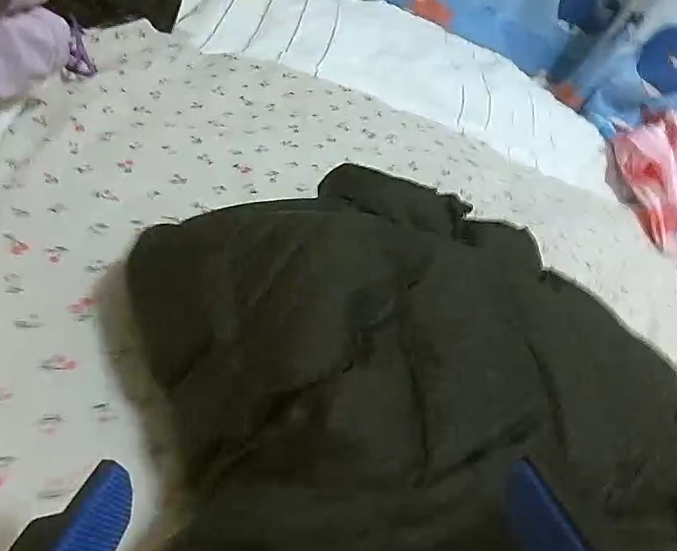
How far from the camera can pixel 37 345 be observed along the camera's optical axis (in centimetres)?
25.2

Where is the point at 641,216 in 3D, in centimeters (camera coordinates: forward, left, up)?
(88.4, -61.6, 13.6)

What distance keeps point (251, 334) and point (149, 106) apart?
0.355 metres

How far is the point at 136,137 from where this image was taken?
0.425 m

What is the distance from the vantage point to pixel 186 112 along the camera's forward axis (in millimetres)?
488

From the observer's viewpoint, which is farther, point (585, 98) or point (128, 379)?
point (585, 98)

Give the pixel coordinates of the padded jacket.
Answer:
(399, 372)

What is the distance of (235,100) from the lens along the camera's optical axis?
1.795 feet

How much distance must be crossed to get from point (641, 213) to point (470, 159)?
0.457 meters

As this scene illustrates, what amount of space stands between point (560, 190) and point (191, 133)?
2.040ft

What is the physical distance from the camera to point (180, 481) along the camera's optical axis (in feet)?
0.782

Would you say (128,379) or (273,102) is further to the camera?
(273,102)

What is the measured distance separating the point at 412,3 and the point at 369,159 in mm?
587

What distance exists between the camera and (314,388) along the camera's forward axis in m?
0.205

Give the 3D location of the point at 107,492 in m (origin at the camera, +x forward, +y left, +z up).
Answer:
(0.089, 0.048, -0.044)

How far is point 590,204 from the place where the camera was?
2.655 feet

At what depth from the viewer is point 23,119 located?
0.362 m

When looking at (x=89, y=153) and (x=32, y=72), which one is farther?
(x=89, y=153)
